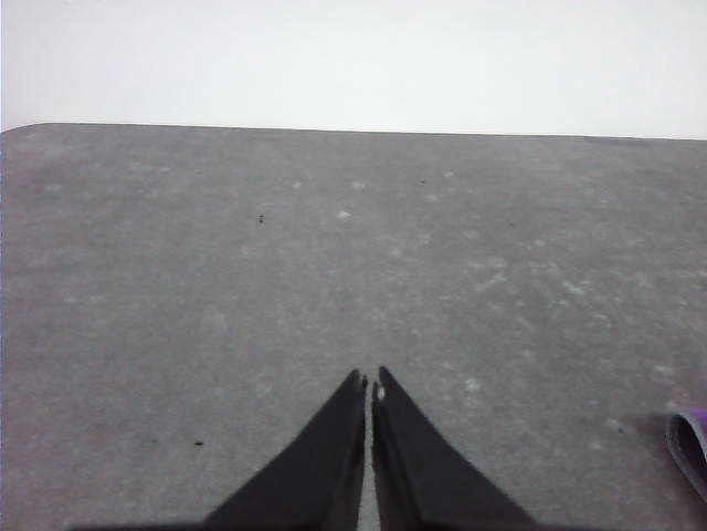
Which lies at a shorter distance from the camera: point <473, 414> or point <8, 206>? point <473, 414>
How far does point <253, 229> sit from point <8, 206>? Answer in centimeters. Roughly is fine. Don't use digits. twenty-three centimetres
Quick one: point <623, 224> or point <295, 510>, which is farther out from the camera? point <623, 224>
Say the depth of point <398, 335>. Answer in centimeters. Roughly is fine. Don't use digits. thirty-three centimetres
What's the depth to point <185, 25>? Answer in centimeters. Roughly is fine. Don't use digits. sixty-two centimetres
